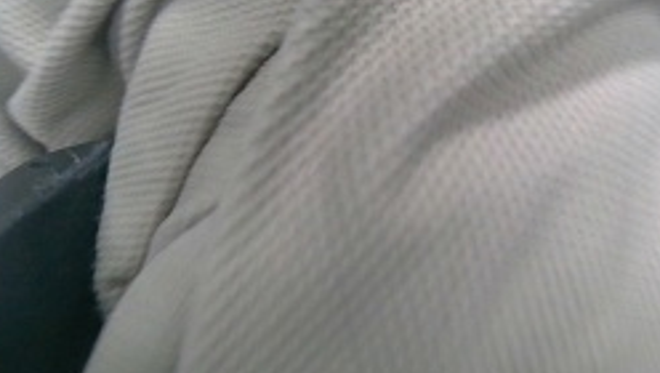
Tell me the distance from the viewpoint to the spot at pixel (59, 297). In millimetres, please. Approximately 72 millimetres.
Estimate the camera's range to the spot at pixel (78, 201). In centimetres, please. Approximately 7.5 centimetres.
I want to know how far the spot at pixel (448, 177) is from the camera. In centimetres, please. Approximately 6.0 centimetres.
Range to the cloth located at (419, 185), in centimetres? Approximately 5.9 centimetres.
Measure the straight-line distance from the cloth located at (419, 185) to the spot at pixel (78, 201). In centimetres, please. Approximately 4.3 centimetres.
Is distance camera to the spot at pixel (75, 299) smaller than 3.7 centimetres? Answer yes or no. No.
